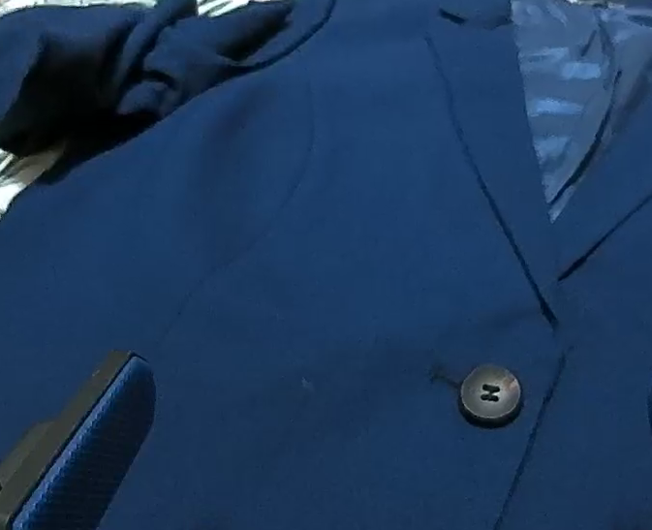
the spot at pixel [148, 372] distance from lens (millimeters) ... 112
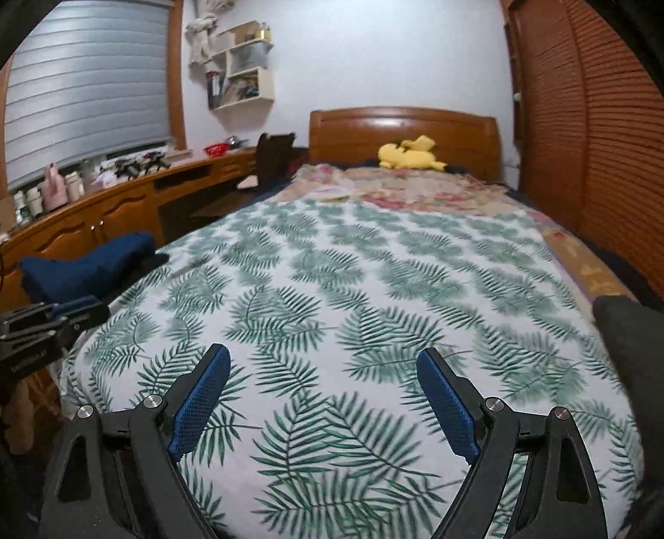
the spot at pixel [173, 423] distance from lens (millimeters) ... 61
